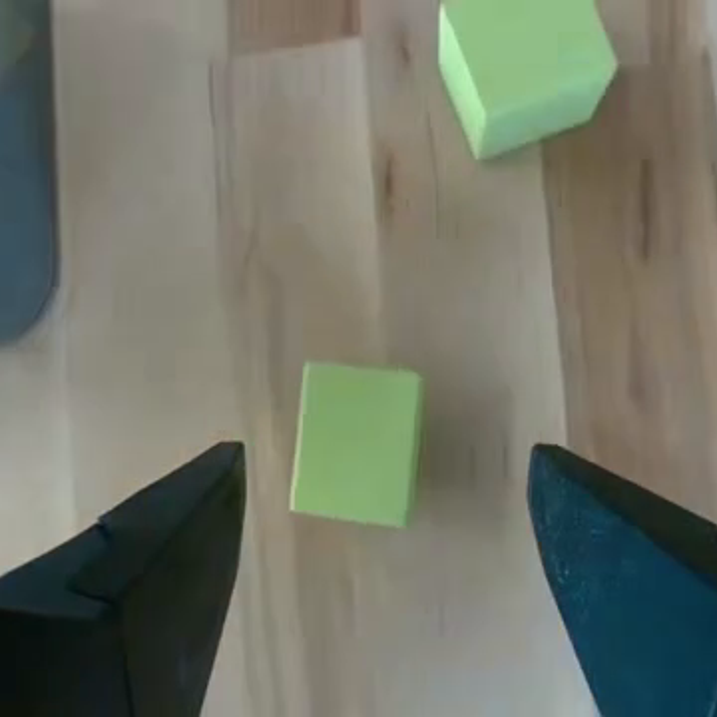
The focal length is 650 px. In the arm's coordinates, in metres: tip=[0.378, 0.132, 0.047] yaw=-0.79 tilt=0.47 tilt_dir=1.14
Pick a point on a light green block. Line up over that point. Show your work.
Light green block: pixel (355, 443)
Going straight down, the gripper lands at: (414, 462)
Gap right in the image: about -0.013 m
Gap up in the image: about 0.004 m
Image right, in the arm's axes = (cos(yaw), sin(yaw)) = (cos(-0.79), sin(-0.79)) = (0.704, -0.710)
Image up, in the arm's axes = (-sin(yaw), cos(yaw)) = (0.710, 0.704)
Move = gap right * image right + gap up * image up = -0.013 * (0.704, -0.710) + 0.004 * (0.710, 0.704) = (-0.006, 0.012) m
New position = tip + move = (0.378, 0.132) + (-0.006, 0.012) = (0.372, 0.144) m
Distance to move = sqrt((-0.006)^2 + 0.012^2) = 0.013 m
Lined up already (within 0.02 m)? 0.013 < 0.02, so yes
